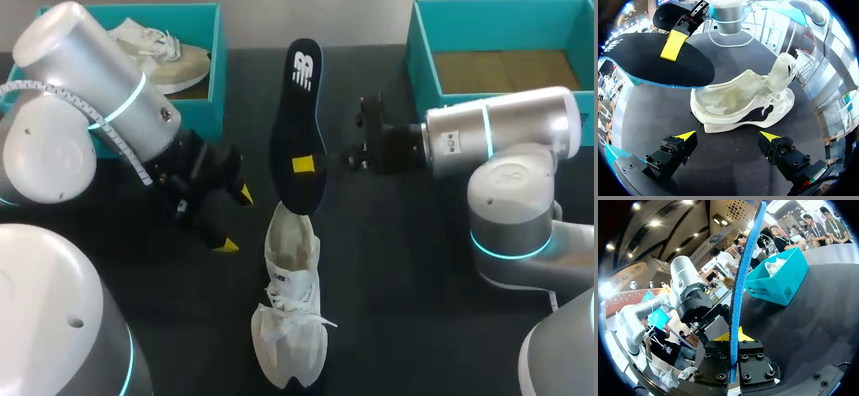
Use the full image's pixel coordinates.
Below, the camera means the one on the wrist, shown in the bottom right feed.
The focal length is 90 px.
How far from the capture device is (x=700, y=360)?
1.406ft

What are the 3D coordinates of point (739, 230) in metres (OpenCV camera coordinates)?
(0.322, -4.952, 4.634)

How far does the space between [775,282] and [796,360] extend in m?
0.26

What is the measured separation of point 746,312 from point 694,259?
282.37 inches

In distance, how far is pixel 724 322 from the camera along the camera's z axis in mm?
644

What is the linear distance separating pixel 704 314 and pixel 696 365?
46.4cm

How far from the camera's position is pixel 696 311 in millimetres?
173

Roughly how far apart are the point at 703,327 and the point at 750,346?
18.8 cm

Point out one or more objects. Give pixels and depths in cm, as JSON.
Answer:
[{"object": "insole", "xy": [742, 290], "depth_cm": 6.3}]

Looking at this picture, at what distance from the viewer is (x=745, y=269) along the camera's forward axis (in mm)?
60

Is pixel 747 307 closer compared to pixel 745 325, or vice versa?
pixel 745 325

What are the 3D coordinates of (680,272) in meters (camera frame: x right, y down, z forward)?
(-0.173, -0.089, 0.229)

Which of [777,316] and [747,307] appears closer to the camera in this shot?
[777,316]

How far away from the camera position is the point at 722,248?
224.94 inches

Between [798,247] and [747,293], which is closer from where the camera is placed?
[798,247]

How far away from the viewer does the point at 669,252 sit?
4.30 m

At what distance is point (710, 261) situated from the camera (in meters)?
6.12

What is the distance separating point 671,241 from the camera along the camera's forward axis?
11.828 feet
